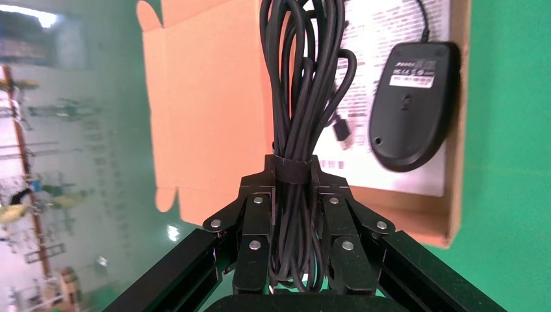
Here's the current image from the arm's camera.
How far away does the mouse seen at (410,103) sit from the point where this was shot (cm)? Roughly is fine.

23 cm

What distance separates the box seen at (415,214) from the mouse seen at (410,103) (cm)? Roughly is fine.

10 cm

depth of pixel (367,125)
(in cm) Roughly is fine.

27 cm

